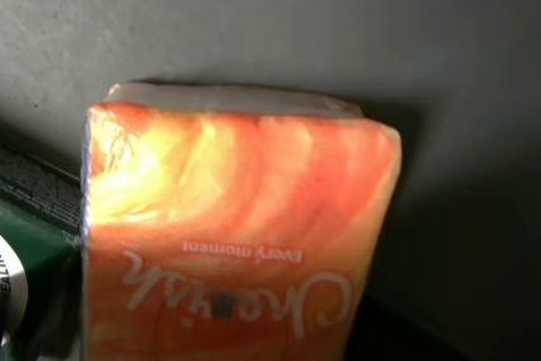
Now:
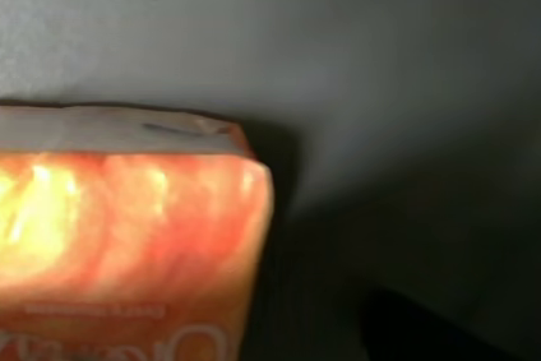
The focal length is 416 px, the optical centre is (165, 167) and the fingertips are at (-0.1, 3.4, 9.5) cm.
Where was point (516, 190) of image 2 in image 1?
out of view
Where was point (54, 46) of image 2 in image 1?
[196, 35]
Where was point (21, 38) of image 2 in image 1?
[168, 28]
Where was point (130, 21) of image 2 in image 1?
[264, 11]
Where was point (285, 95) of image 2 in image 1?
[404, 79]
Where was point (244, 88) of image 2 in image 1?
[364, 72]
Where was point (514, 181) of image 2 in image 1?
out of view
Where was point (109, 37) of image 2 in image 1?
[244, 26]
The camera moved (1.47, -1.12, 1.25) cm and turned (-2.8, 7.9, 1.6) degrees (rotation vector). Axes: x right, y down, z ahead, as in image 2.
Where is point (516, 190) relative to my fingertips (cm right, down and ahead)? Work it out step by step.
Match in image 1: out of view, so can't triangulate
Depth by eye ≈ 8.9 cm
Right of the camera = (x − centre x) × depth ÷ focal length = (516 − 165) × 8.9 ÷ 416 = 7.5 cm
Down from the camera = (y − centre y) × depth ÷ focal length = (190 − 167) × 8.9 ÷ 416 = 0.5 cm
Offset = (right, down, depth) − fingertips = (7.5, 0.5, 8.9) − (-0.1, 3.4, 9.5) = (7.6, -2.9, -0.6) cm
Is that point where the fingertips would close? no
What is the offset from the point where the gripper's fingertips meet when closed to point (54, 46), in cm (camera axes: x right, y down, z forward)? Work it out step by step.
Match in image 1: (196, 35)
Lens distortion: small
With the camera's turn undone = (196, 35) rotated by (2.8, -7.9, -1.6) degrees = (135, 12)
Shift in x = 135 − 54 = 81 px
Pixels from centre = 135 − 165 = -30 px
Depth = (focal length × move right − pixels from centre × move ahead) ÷ shift = (416 × 1.47 − (-30) × 1.25) ÷ 81 = (611.52 − (-37.5)) ÷ 81 = 649.02 ÷ 81 = 8.0 cm
Right of the camera = (x − centre x) × depth ÷ focal length = (54 − 165) × 8.0 ÷ 416 = -2.1 cm
Down from the camera = (y − centre y) × depth ÷ focal length = (46 − 167) × 8.0 ÷ 416 = -2.3 cm
Offset = (right, down, depth) − fingertips = (-2.1, -2.3, 8.0) − (-0.1, 3.4, 9.5) = (-2.0, -5.7, -1.5) cm
Is that point where the fingertips would close? no
